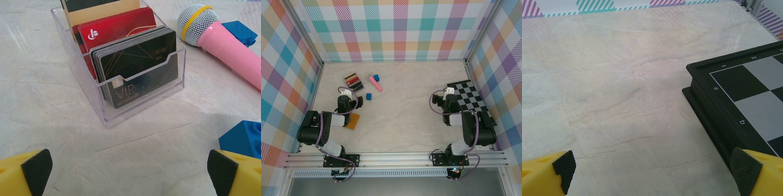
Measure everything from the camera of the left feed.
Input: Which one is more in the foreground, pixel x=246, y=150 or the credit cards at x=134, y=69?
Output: pixel x=246, y=150
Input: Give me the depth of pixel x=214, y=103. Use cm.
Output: ~18.2 centimeters
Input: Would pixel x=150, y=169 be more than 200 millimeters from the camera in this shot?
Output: no
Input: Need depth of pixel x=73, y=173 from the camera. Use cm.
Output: ~13.2 centimeters
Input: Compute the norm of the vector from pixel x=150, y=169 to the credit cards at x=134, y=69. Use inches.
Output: ~3.5 inches
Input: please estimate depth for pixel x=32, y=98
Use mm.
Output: ~173 millimeters
